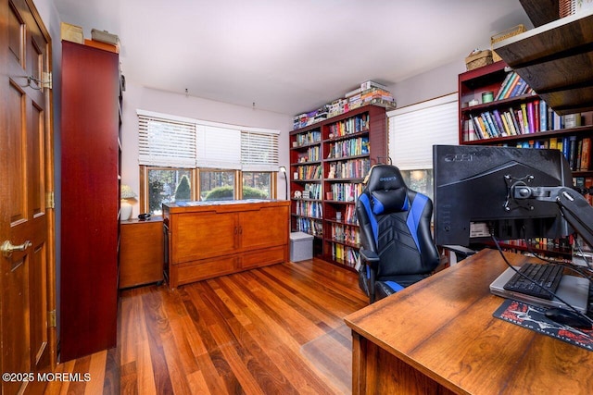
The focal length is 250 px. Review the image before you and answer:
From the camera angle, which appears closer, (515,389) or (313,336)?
(515,389)

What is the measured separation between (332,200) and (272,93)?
1.73 meters

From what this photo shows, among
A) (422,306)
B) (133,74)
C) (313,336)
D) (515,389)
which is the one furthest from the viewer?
(133,74)

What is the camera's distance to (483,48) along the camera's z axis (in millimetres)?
2363

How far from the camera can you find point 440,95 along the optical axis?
2.74m

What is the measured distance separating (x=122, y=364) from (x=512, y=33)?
3.60m

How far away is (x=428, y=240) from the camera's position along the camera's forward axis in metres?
1.82

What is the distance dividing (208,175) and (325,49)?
2.44 metres

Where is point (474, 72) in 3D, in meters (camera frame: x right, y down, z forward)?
(1.59, -1.12, 2.24)

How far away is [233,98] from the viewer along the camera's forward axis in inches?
144

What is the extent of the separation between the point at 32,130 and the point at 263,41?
175cm

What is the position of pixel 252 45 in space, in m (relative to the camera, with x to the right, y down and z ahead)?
(-0.40, -1.38, 2.28)

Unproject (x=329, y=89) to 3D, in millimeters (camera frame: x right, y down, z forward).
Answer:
(436, -1437, 3328)

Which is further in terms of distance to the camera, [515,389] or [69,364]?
[69,364]

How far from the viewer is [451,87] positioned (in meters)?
2.65

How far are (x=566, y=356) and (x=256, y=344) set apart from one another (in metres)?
1.71

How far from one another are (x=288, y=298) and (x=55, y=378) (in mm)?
1730

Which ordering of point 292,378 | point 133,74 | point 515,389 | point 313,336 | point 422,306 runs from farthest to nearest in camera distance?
point 133,74 → point 313,336 → point 292,378 → point 422,306 → point 515,389

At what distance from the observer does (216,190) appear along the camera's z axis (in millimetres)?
3932

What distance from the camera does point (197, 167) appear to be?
145 inches

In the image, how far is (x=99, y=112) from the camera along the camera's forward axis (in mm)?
1713

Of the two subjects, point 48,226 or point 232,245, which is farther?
point 232,245

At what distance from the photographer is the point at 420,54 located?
97.0 inches
